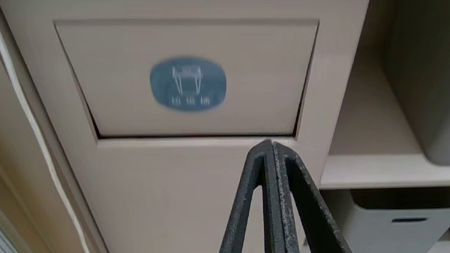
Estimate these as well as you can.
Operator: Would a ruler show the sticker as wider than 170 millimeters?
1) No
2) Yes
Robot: 1
